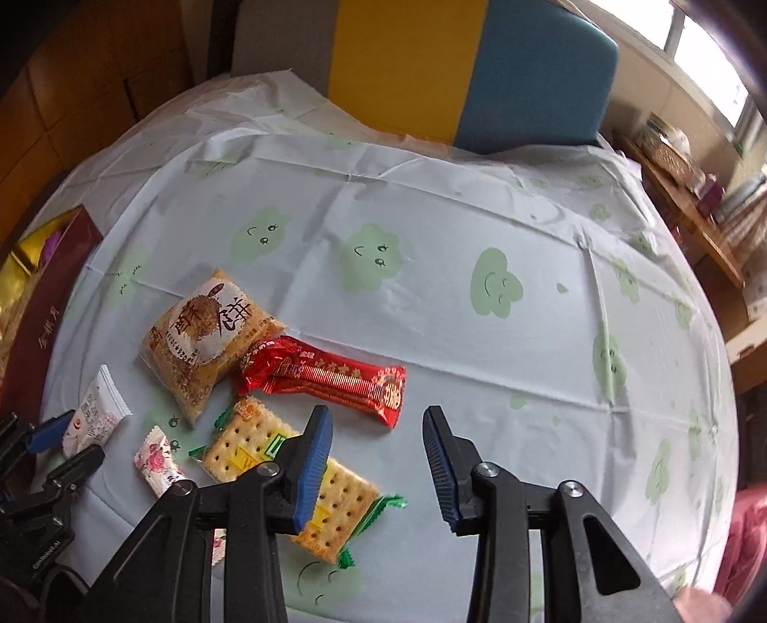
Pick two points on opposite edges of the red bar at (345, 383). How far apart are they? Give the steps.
Actual size ≈ 9.5 cm
Opposite edges: (241, 360), (403, 396)
Apparent size = √((403 - 241)² + (396 - 360)²) = 166 px
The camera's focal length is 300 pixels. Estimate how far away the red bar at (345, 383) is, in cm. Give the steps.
Distance from the camera = focal length × actual size / apparent size = 300 × 9.5 / 166 = 17.2 cm
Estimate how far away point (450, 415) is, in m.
0.169
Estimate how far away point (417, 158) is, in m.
0.282
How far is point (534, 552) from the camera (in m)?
0.129
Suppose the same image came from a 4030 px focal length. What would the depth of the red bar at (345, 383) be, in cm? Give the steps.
Distance from the camera = focal length × actual size / apparent size = 4030 × 9.5 / 166 = 230.6 cm
